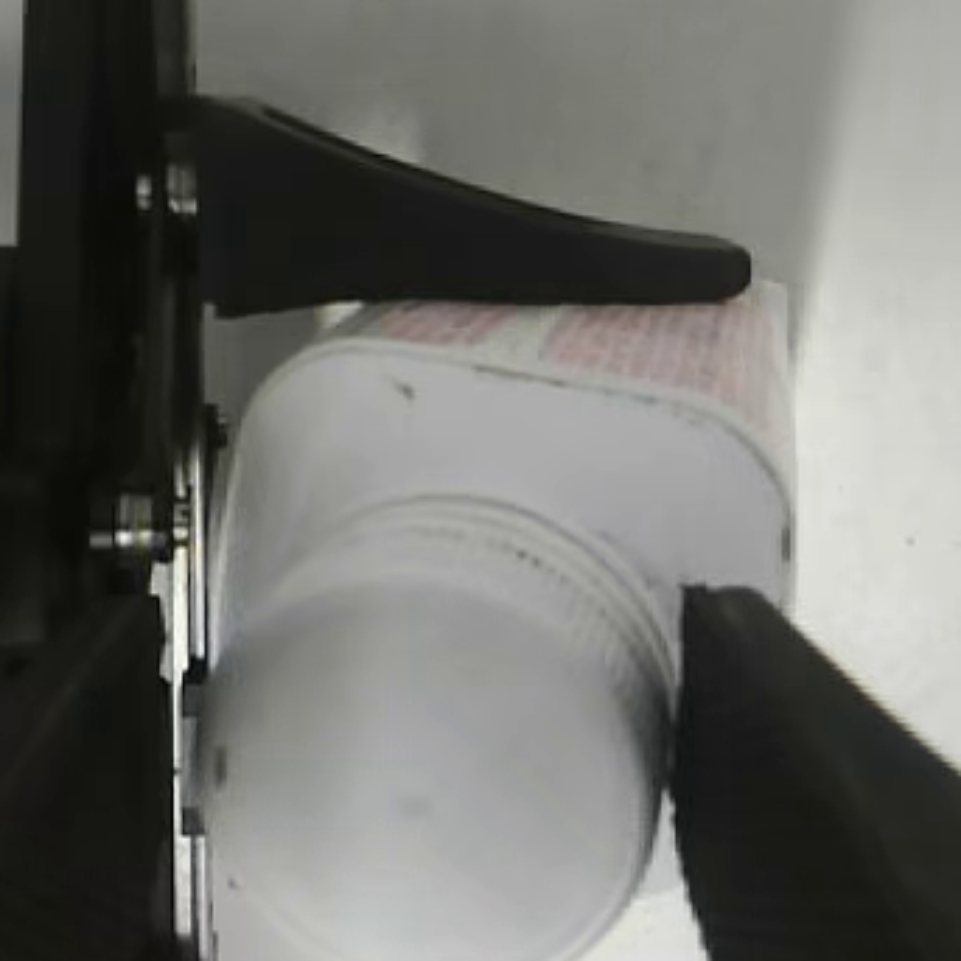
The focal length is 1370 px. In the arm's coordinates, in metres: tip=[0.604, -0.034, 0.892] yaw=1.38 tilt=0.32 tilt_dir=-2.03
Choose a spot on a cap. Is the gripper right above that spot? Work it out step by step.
Cap: at (432, 777)
Where the gripper would land: (418, 699)
Offset right in the image ≈ 0.004 m
Offset up in the image ≈ 0.000 m
Image right, in the arm's axes = (cos(yaw), sin(yaw)) = (cos(1.38), sin(1.38)) = (0.190, 0.982)
Image up, in the arm's axes = (-sin(yaw), cos(yaw)) = (-0.982, 0.190)
Move = offset right × image right + offset up × image up = 0.004 × (0.190, 0.982) + 0.000 × (-0.982, 0.190) = (0.001, 0.004) m
New position = tip + move = (0.604, -0.034) + (0.001, 0.004) = (0.605, -0.030) m
Distance to move = √(0.001² + 0.004²) = 0.004 m
Lined up (within 0.02 m)? 0.004 < 0.02, so yes
